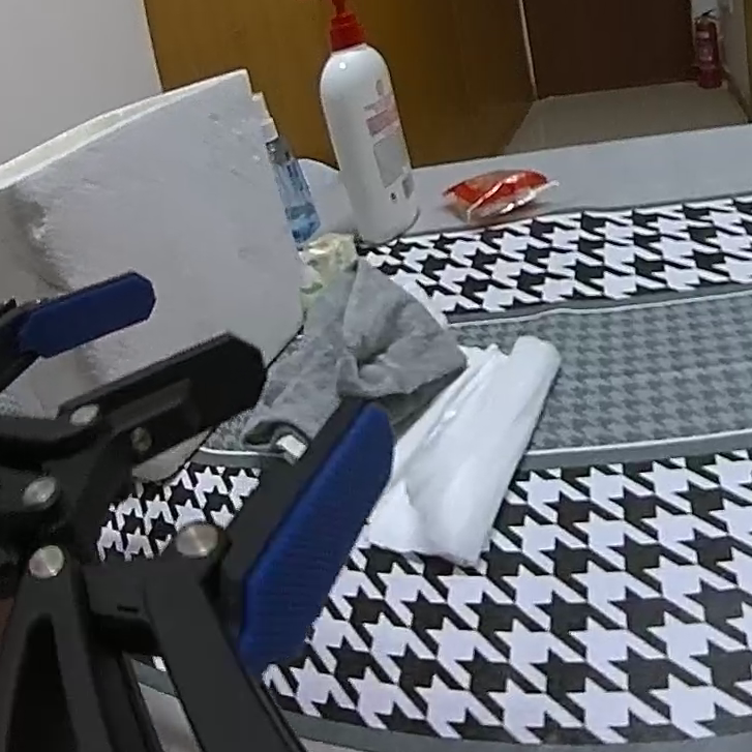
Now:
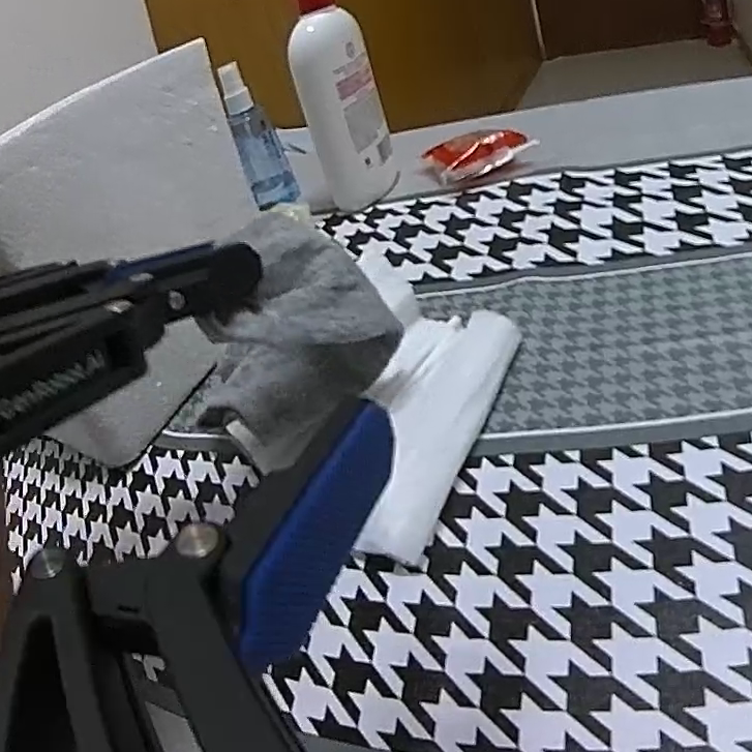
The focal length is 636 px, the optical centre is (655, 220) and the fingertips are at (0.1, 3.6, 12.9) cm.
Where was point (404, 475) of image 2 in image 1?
[459, 487]
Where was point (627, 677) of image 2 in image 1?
[681, 658]
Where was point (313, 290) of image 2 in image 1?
[377, 319]
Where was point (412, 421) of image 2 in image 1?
[461, 438]
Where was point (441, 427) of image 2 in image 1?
[489, 444]
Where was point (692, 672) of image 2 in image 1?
[739, 651]
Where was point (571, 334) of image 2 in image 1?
[605, 361]
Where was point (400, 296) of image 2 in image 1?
[442, 325]
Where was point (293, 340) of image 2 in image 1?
[354, 362]
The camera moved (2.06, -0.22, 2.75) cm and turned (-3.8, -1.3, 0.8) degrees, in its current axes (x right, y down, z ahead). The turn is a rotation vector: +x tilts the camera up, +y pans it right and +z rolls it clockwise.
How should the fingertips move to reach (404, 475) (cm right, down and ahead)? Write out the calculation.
Same point in image 1: (459, 487)
Lens distortion: too large to triangulate
Depth by eye ≈ 19.7 cm
Right of the camera ≈ -8.8 cm
Down from the camera ≈ 8.9 cm
Offset = (right, down, depth) - fingertips = (-8.8, 8.9, 19.7) - (0.1, 3.6, 12.9) = (-8.9, 5.3, 6.8) cm
Would closing now pinch that exact spot? no
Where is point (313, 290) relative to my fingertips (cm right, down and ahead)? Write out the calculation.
Same point in image 1: (377, 319)
Lens distortion: too large to triangulate
Depth by eye ≈ 21.2 cm
Right of the camera ≈ -12.8 cm
Down from the camera ≈ 2.6 cm
Offset = (right, down, depth) - fingertips = (-12.8, 2.6, 21.2) - (0.1, 3.6, 12.9) = (-12.9, -1.0, 8.3) cm
Would closing now pinch that exact spot? no
